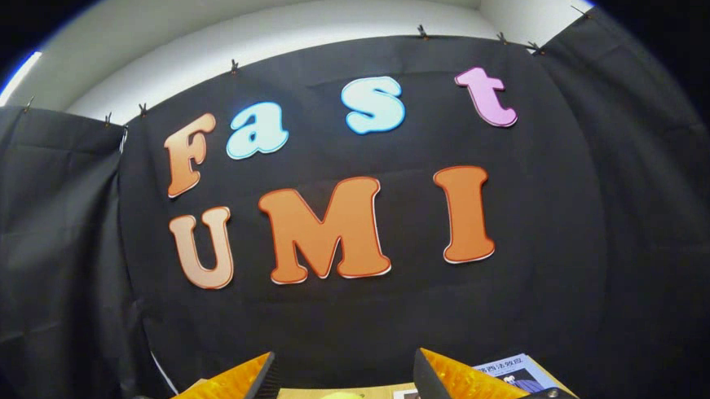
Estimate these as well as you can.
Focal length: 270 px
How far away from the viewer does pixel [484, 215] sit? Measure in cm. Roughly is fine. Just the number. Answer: 70
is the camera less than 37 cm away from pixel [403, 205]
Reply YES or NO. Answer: NO
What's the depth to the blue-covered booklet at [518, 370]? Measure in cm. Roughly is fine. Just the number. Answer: 42
